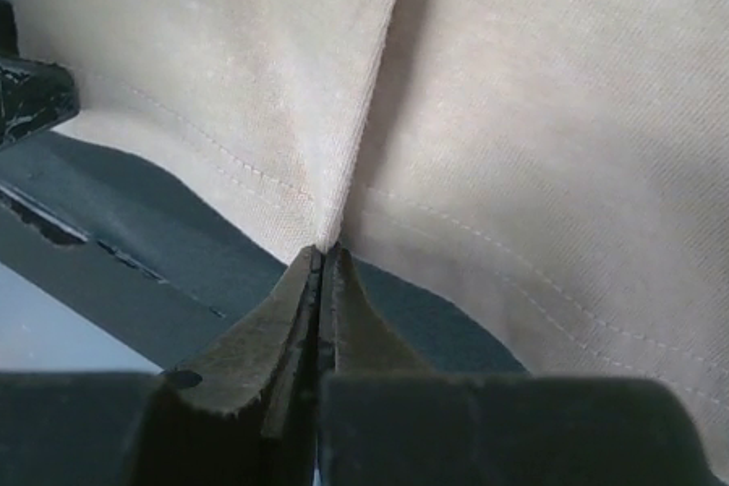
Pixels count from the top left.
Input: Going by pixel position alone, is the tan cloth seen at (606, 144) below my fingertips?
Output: No.
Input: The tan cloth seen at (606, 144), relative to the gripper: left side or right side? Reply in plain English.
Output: Compared with the jaws, the tan cloth seen at (606, 144) is off to the right.
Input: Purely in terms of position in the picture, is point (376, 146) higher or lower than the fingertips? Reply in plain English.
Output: Point (376, 146) is higher in the picture.
